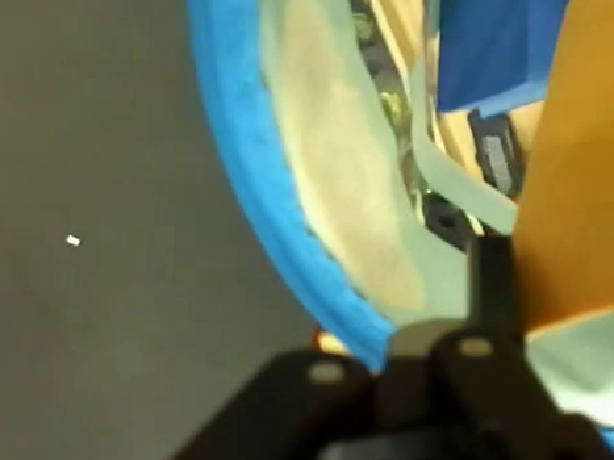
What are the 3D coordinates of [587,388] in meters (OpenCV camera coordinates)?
(0.072, 0.041, 0.244)

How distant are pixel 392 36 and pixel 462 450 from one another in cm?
41.3

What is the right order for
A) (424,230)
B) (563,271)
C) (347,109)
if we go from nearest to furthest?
1. (563,271)
2. (347,109)
3. (424,230)

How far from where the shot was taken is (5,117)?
219.8 centimetres

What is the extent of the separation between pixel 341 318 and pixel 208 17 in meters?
0.09

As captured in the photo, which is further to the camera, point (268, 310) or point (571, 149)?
point (268, 310)

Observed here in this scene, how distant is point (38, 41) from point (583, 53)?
1923 millimetres

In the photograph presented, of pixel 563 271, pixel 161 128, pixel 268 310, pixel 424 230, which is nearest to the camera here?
pixel 563 271

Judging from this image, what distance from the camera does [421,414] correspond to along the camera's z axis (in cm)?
11.8

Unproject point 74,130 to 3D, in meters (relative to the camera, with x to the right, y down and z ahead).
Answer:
(-0.485, -0.214, 2.163)

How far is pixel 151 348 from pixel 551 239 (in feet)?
8.54

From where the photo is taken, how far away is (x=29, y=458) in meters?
3.43

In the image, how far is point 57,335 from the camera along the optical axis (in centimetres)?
279.8

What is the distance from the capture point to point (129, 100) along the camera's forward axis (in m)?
2.05

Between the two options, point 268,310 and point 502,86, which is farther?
point 268,310

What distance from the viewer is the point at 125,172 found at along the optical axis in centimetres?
221.5

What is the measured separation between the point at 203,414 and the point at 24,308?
0.58m

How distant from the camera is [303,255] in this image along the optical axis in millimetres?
210

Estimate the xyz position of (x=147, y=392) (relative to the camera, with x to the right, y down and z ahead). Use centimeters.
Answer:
(-44.1, 46.2, 289.1)

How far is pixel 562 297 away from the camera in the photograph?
156mm

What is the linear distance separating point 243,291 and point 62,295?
1.735 ft

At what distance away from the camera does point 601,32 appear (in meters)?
0.19

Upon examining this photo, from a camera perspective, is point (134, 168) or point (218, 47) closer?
point (218, 47)
